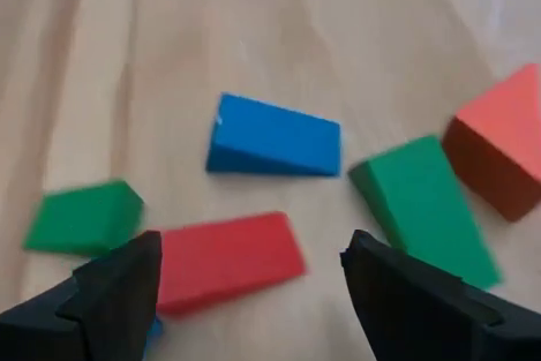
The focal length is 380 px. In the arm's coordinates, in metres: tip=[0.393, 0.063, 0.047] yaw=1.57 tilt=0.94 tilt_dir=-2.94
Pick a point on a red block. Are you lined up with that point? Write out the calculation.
Red block: pixel (228, 257)
Spot straight below the gripper: (279, 287)
Error right in the image ~ -0.017 m
Error up in the image ~ 0.010 m
Image right, in the arm's axes = (cos(yaw), sin(yaw)) = (cos(1.57), sin(1.57)) = (0.001, 1.000)
Image up, in the arm's axes = (-sin(yaw), cos(yaw)) = (-1.000, 0.001)
Move = error right * image right + error up * image up = -0.017 * (0.001, 1.000) + 0.010 * (-1.000, 0.001) = (-0.010, -0.017) m
New position = tip + move = (0.393, 0.063) + (-0.010, -0.017) = (0.383, 0.046) m
Length of the move = sqrt((-0.010)**2 + (-0.017)**2) = 0.01972 m
Lined up (within 0.02 m)? 0.01972 < 0.02, so yes
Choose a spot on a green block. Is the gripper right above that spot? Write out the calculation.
Green block: pixel (88, 217)
Spot straight below the gripper: (279, 287)
Error right in the image ~ -0.080 m
Error up in the image ~ 0.032 m
Image right, in the arm's axes = (cos(yaw), sin(yaw)) = (cos(1.57), sin(1.57)) = (0.001, 1.000)
Image up, in the arm's axes = (-sin(yaw), cos(yaw)) = (-1.000, 0.001)
Move = error right * image right + error up * image up = -0.080 * (0.001, 1.000) + 0.032 * (-1.000, 0.001) = (-0.032, -0.080) m
New position = tip + move = (0.393, 0.063) + (-0.032, -0.080) = (0.361, -0.017) m
Length of the move = sqrt((-0.032)**2 + (-0.080)**2) = 0.086 m
Lined up (within 0.02 m)? 0.086 >= 0.02, so no
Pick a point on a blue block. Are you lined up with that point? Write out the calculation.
Blue block: pixel (270, 140)
Spot straight below the gripper: (279, 287)
Error right in the image ~ 0.003 m
Error up in the image ~ 0.063 m
Image right, in the arm's axes = (cos(yaw), sin(yaw)) = (cos(1.57), sin(1.57)) = (0.001, 1.000)
Image up, in the arm's axes = (-sin(yaw), cos(yaw)) = (-1.000, 0.001)
Move = error right * image right + error up * image up = 0.003 * (0.001, 1.000) + 0.063 * (-1.000, 0.001) = (-0.063, 0.003) m
New position = tip + move = (0.393, 0.063) + (-0.063, 0.003) = (0.330, 0.066) m
Length of the move = sqrt((-0.063)**2 + 0.003**2) = 0.063 m
Lined up (within 0.02 m)? 0.063 >= 0.02, so no
